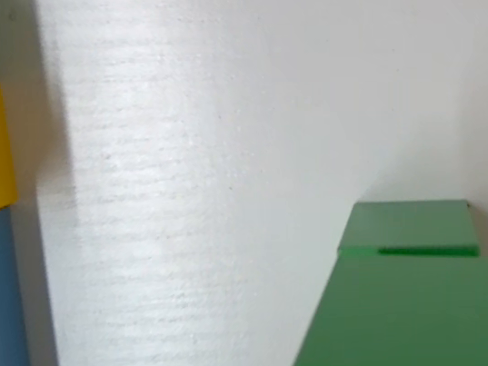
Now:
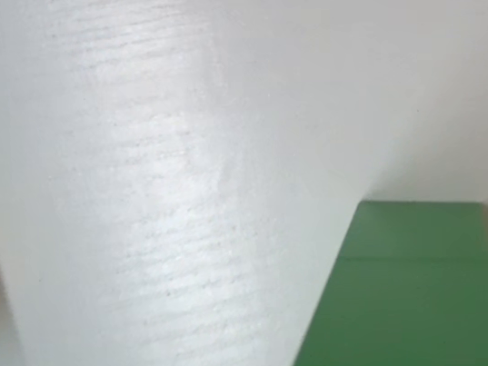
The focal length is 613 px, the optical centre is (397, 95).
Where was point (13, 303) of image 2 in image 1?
[76, 178]
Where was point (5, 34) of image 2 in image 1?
out of view
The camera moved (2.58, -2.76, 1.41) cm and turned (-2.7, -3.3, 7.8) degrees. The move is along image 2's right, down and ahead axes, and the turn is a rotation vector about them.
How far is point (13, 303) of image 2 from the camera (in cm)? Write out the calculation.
Match in image 1: (76, 178)
Lens distortion: small, but non-square pixels can throw off triangulation
Estimated depth ~ 15.9 cm
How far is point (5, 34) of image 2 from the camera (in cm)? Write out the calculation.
Match in image 1: out of view, so can't triangulate
Estimated depth ~ 14.9 cm
